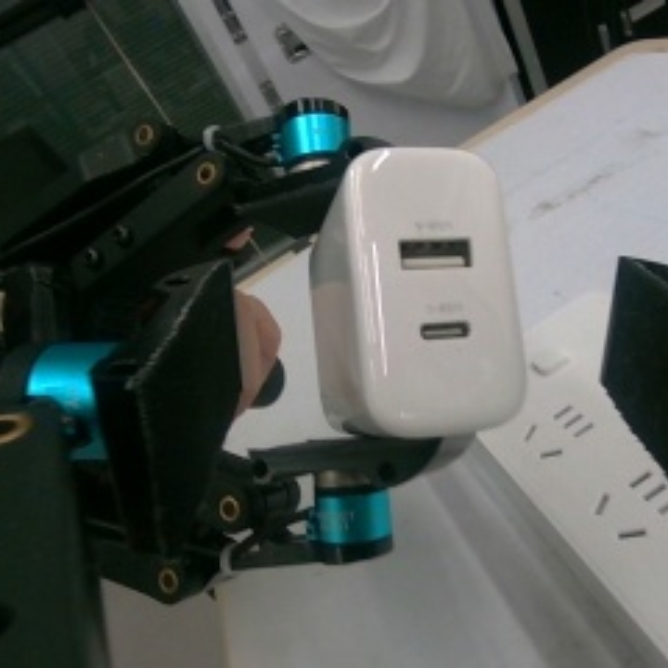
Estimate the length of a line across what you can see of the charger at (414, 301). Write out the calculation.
Physical span ≈ 4.7 cm
Edge pixels: (401, 149), (426, 435)
Span in the image = √((426 − 401)² + (435 − 149)²) = 287 px
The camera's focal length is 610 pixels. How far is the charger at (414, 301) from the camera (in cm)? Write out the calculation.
Depth = focal length × physical span / span in the image = 610 × 4.7 / 287 = 10.0 cm
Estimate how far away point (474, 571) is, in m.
0.22
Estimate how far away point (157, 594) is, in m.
0.13
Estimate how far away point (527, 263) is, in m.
0.38
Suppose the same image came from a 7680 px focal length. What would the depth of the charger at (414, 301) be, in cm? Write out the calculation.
Depth = focal length × physical span / span in the image = 7680 × 4.7 / 287 = 125.8 cm
